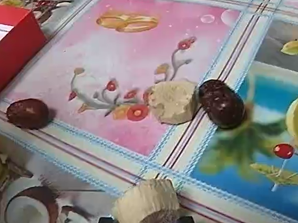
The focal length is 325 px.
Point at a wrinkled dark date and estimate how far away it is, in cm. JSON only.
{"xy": [220, 103], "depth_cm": 14.5}
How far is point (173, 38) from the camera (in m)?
0.203
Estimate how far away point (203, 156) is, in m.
0.148
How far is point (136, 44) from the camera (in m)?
0.208
